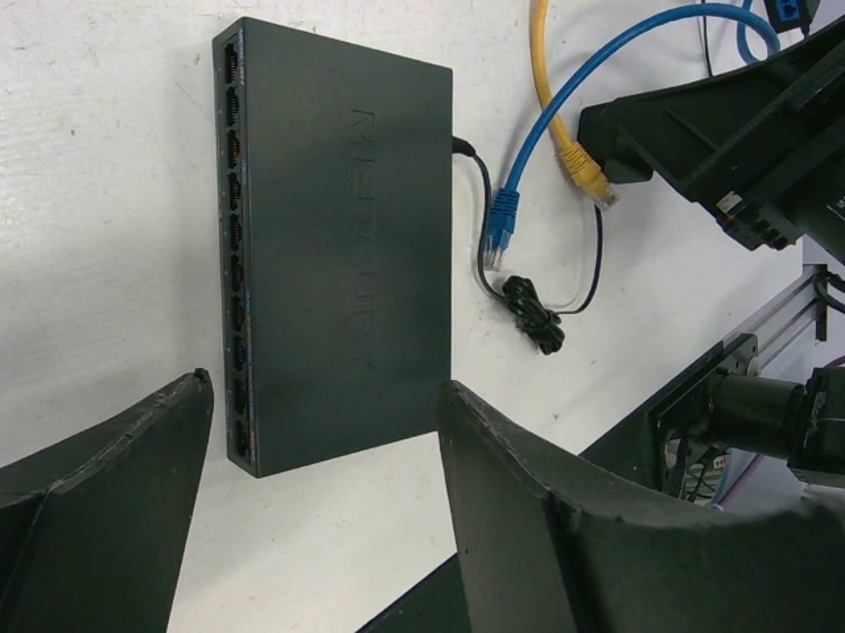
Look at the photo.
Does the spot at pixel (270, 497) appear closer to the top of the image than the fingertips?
no
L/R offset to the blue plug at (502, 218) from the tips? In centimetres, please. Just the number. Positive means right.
8.7
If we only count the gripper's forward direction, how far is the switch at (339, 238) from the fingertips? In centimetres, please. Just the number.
8.2
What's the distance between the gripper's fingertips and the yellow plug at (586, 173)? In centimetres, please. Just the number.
25.2
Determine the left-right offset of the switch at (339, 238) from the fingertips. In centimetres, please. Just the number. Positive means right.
0.4
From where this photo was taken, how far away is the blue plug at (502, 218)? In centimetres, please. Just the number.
29.7
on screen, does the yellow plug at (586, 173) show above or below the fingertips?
above
